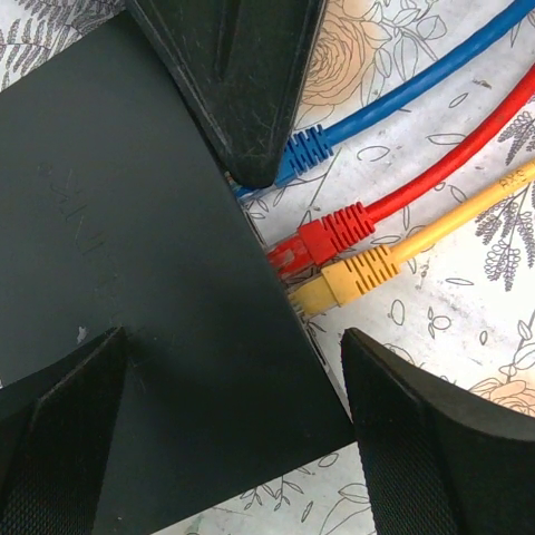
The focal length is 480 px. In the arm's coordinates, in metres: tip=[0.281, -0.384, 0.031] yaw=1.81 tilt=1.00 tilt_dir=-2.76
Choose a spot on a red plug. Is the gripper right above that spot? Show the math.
Red plug: pixel (333, 233)
Spot straight below the gripper: (236, 332)
Gap right in the image: about 0.030 m
Gap up in the image: about 0.031 m
Image right, in the arm's axes = (cos(yaw), sin(yaw)) = (cos(1.81), sin(1.81)) = (-0.237, 0.972)
Image up, in the arm's axes = (-sin(yaw), cos(yaw)) = (-0.972, -0.237)
Move = gap right * image right + gap up * image up = 0.030 * (-0.237, 0.972) + 0.031 * (-0.972, -0.237) = (-0.037, 0.022) m
New position = tip + move = (0.281, -0.384) + (-0.037, 0.022) = (0.244, -0.362) m
Distance to move = sqrt((-0.037)^2 + 0.022^2) = 0.043 m
Lined up (within 0.02 m)? 0.043 >= 0.02, so no
